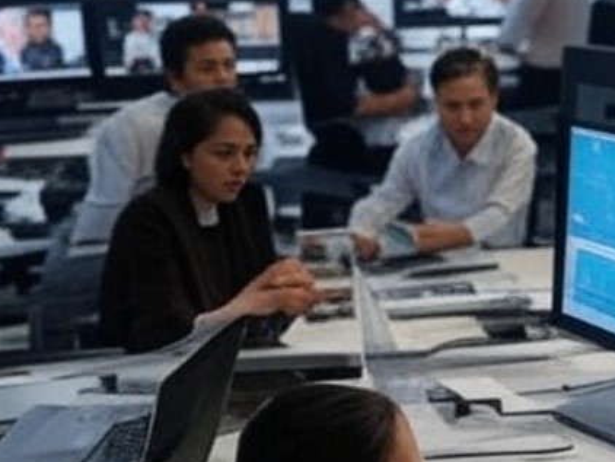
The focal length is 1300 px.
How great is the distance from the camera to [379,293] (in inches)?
107

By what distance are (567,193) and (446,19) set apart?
487 cm

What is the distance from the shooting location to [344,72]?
514cm

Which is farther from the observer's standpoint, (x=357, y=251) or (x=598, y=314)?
(x=357, y=251)

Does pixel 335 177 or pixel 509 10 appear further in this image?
pixel 509 10

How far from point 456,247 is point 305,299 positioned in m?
0.75

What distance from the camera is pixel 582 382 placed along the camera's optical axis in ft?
7.28

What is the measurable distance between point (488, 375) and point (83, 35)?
332 centimetres

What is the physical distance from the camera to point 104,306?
8.50 ft

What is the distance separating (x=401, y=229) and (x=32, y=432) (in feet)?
4.20

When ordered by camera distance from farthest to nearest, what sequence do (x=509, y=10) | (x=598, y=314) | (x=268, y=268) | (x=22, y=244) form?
1. (x=509, y=10)
2. (x=22, y=244)
3. (x=268, y=268)
4. (x=598, y=314)

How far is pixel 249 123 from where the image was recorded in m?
2.65

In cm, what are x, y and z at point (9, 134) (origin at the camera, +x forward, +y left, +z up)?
(485, 109, 36)

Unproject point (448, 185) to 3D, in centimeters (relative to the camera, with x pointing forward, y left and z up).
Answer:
(335, -36, 12)

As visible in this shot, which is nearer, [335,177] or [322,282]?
[322,282]

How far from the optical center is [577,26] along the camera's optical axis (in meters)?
6.07

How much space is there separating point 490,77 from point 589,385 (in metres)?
1.28

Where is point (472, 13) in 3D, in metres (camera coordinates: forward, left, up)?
(6.89, -0.89, 1.17)

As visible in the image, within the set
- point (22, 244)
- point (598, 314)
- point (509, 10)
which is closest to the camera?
point (598, 314)

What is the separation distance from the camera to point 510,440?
2.01 m

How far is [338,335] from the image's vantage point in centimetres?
244

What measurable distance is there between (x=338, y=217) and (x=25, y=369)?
286cm

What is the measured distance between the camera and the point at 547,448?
198 centimetres
